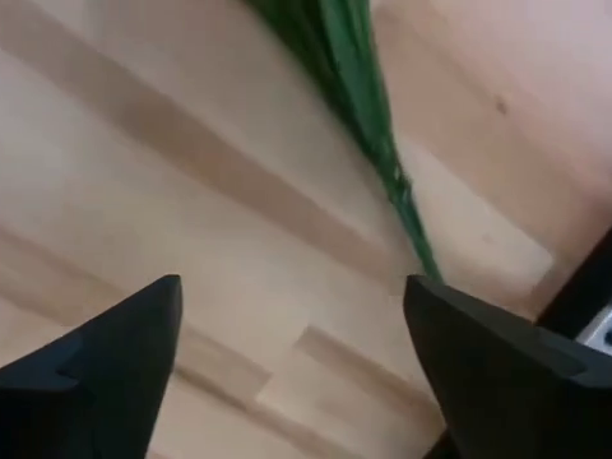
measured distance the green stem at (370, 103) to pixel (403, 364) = 4.8 inches
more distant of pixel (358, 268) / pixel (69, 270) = pixel (358, 268)
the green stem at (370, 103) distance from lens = 6.6 inches
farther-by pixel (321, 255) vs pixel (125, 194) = 1.1 inches
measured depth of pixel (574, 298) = 8.3 inches
